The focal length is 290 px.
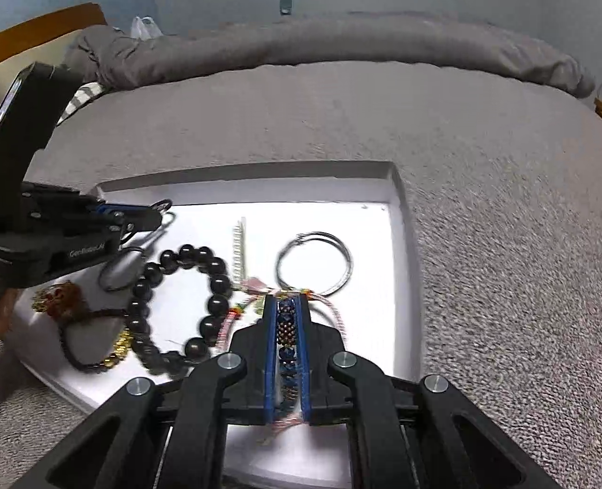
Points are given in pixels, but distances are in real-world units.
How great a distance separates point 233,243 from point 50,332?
173mm

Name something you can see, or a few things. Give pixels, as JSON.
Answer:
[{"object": "blue beaded bracelet", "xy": [287, 340]}, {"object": "gold-and-brown bracelet", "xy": [97, 340]}]

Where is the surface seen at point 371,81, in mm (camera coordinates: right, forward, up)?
(132, 461, 295)

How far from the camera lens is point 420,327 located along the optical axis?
0.109 m

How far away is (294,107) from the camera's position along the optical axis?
396 mm

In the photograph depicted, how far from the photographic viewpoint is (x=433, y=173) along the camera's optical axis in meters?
0.246

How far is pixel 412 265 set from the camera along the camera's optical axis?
0.136 meters

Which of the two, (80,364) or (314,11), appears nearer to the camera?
(80,364)

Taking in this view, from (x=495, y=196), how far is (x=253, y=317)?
0.221 meters

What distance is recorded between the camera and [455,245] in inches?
7.24

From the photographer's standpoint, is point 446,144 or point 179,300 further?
point 446,144

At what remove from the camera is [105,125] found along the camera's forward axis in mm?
524

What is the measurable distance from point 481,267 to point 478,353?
63 mm

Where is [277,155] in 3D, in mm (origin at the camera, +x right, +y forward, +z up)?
(-25, 297, 94)

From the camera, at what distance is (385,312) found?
153mm

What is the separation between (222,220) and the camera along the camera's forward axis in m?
0.228

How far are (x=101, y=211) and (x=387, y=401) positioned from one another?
0.676 ft

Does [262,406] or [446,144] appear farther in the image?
[446,144]
